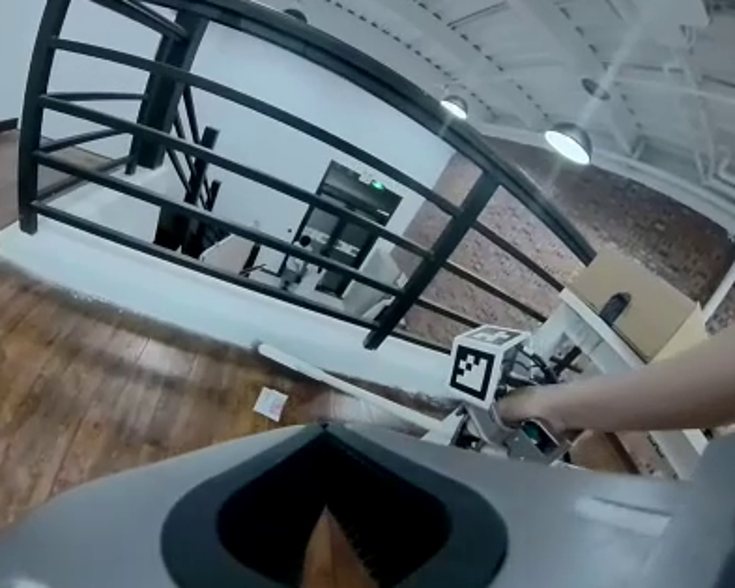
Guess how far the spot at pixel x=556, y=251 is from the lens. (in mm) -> It's roughly 3632 millimetres from the lens.
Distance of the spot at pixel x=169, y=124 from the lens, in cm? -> 132.7 centimetres.
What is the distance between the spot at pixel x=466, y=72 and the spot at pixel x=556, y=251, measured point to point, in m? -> roughly 3.261 metres
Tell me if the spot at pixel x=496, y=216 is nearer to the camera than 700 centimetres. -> yep
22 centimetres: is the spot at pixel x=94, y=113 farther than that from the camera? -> yep
